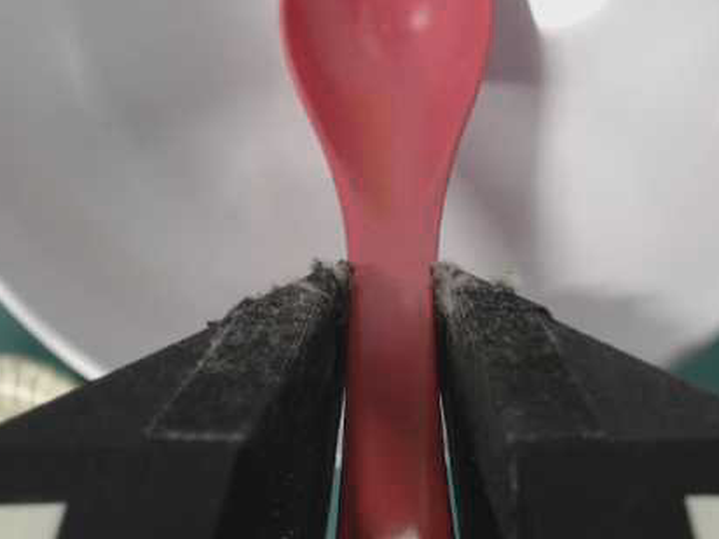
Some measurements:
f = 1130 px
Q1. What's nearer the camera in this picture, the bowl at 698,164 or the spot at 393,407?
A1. the spot at 393,407

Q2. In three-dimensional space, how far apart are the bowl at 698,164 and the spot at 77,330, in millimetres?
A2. 104 millimetres

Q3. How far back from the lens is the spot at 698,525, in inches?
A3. 3.0 inches

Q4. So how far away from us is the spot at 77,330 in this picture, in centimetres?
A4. 17.9 centimetres

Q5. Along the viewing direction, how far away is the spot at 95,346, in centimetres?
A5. 17.8 centimetres

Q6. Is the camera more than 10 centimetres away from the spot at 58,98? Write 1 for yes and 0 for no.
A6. 1

